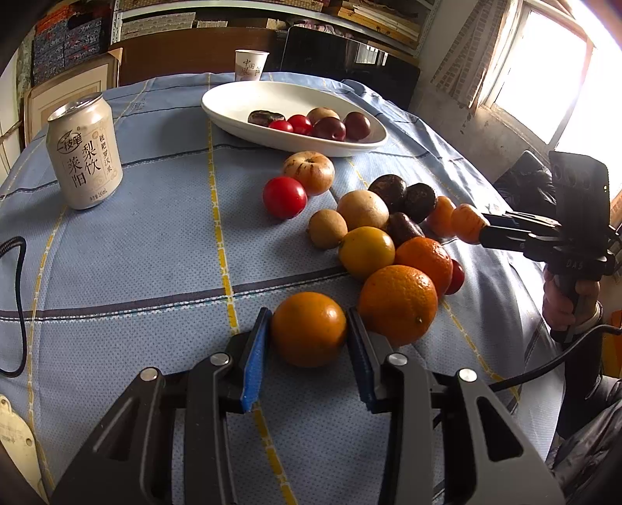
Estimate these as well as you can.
Query: I need to know which of the paper cup at (249, 62) and the small red tomato at (283, 193) is farther from the camera.
Result: Probably the paper cup.
Query: Please check if the small red tomato at (283, 193)'s width goes beyond 0.6 inches. (Y/N)
Result: Y
Query: which one closer to camera, the orange at (398, 300) or the white bowl at (228, 104)?
Result: The orange.
